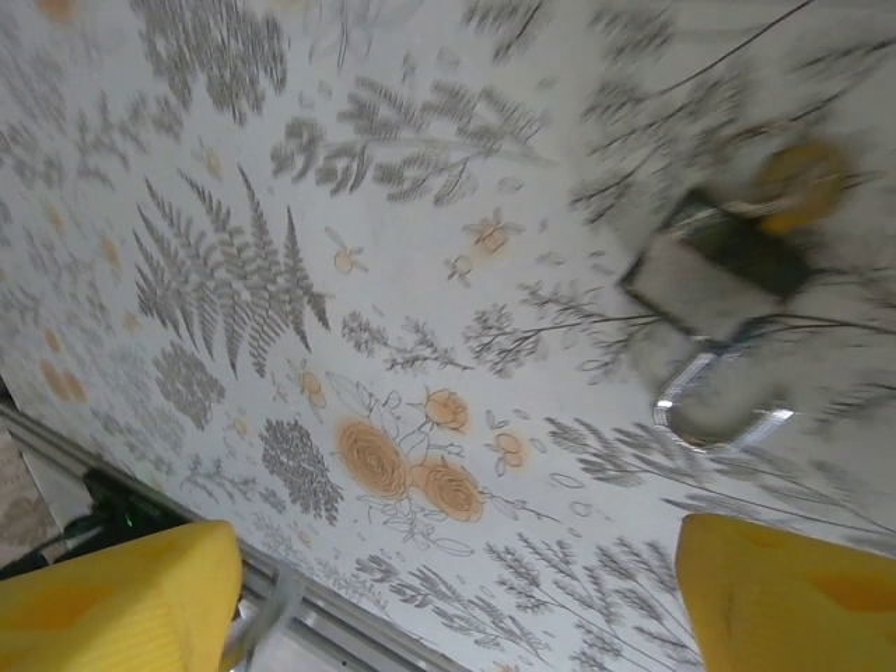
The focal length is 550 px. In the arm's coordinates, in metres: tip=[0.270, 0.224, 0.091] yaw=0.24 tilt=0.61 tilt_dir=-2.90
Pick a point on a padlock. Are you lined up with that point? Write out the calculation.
Padlock: at (720, 269)
Spot straight below the gripper: (618, 358)
Error right in the image ~ 0.023 m
Error up in the image ~ 0.034 m
Image right, in the arm's axes = (cos(yaw), sin(yaw)) = (cos(0.24), sin(0.24)) = (0.971, 0.238)
Image up, in the arm's axes = (-sin(yaw), cos(yaw)) = (-0.238, 0.971)
Move = error right * image right + error up * image up = 0.023 * (0.971, 0.238) + 0.034 * (-0.238, 0.971) = (0.014, 0.038) m
Target = tip + move = (0.270, 0.224) + (0.014, 0.038) = (0.284, 0.262) m
Distance to move = sqrt(0.014**2 + 0.038**2) = 0.040 m
Lined up (within 0.02 m)? 0.040 >= 0.02, so no
